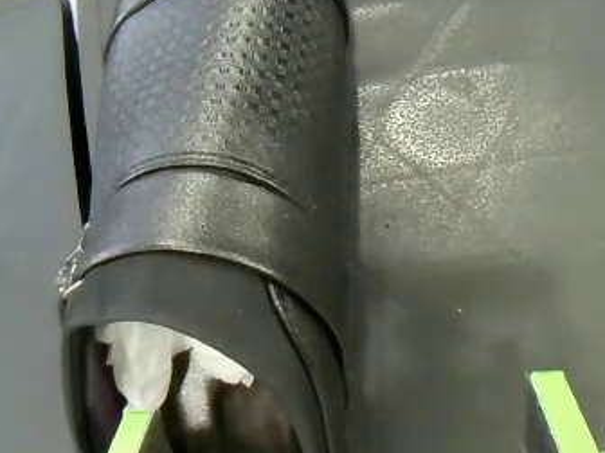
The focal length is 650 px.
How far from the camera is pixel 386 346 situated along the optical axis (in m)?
0.229

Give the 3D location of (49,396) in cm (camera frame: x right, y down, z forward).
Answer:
(-10.4, 6.9, 24.8)

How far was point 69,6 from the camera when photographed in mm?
246

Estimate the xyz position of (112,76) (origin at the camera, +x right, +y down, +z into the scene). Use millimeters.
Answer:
(-58, -45, 189)

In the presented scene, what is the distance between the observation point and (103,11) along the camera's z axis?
0.780ft

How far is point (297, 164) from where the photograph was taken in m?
0.162

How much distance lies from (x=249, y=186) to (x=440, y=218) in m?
0.094

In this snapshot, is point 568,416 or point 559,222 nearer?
point 568,416

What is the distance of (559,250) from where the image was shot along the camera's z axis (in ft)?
0.710

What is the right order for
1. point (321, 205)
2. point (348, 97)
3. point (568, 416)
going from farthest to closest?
point (348, 97)
point (321, 205)
point (568, 416)

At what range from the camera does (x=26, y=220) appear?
0.810 ft

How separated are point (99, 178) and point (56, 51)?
10.1 centimetres

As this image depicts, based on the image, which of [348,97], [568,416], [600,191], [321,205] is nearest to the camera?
[568,416]

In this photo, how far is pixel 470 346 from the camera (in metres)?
0.223

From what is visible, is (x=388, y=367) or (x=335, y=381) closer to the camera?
(x=335, y=381)

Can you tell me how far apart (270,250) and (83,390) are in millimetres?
62

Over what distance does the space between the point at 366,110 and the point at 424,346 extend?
0.281ft

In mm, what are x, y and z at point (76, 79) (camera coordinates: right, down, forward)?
(-90, -57, 244)

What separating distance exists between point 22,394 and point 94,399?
4.48 inches

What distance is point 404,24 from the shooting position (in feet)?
0.735

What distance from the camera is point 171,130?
0.160 metres

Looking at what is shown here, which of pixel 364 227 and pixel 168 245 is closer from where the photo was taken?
pixel 168 245
